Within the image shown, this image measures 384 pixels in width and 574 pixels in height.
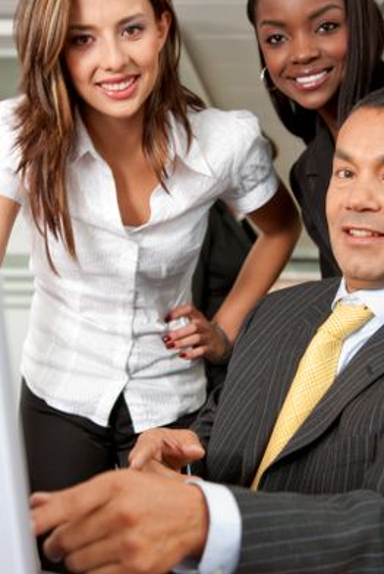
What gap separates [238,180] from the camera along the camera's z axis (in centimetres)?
214

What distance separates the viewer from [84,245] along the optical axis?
6.51 feet

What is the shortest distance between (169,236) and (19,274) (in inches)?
153

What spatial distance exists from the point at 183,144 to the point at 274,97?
43 centimetres

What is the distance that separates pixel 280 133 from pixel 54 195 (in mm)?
8134

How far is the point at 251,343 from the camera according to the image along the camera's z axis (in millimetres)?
1704

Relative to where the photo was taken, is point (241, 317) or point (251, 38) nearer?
point (241, 317)

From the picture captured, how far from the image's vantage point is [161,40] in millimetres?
1985

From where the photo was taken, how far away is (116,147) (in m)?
2.05

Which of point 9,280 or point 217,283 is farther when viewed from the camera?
point 9,280

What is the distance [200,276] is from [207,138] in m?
1.17

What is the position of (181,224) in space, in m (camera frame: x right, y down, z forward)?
(-0.02, -0.11, 2.05)

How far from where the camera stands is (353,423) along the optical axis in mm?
1318

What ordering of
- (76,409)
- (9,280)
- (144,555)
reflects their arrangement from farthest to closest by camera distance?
(9,280), (76,409), (144,555)

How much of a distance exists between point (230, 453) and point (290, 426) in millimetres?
103

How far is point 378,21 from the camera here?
218cm

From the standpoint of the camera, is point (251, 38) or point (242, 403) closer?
point (242, 403)

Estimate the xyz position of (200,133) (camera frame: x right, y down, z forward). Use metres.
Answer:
(0.01, -0.28, 2.07)

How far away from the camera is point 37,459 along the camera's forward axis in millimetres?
2009

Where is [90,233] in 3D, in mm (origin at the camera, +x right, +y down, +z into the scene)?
(-181, -95, 1982)

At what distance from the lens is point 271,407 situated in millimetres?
1552

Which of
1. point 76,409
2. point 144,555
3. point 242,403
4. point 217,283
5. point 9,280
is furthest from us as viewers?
point 9,280

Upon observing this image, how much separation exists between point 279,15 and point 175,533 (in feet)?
4.97
